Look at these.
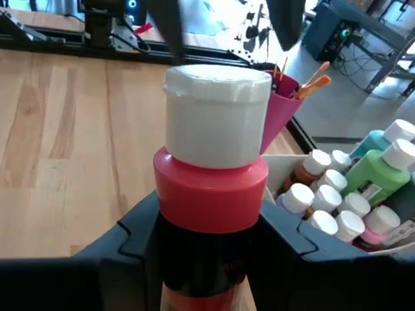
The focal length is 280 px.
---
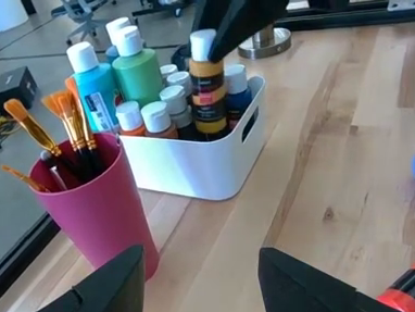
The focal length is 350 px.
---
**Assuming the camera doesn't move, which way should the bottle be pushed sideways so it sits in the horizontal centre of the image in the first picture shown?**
left

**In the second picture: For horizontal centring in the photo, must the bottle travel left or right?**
right

